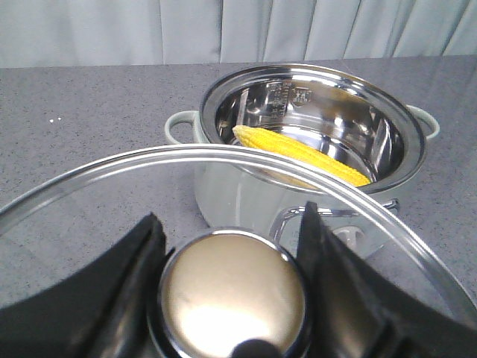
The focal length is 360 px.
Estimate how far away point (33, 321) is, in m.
0.065
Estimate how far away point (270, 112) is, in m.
0.485
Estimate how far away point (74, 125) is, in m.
0.566
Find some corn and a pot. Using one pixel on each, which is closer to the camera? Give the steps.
Corn: pixel (261, 138), depth ≈ 42.9 cm
Pot: pixel (326, 108), depth ≈ 48.1 cm
Comparison: 42.9 < 48.1
Closer: corn
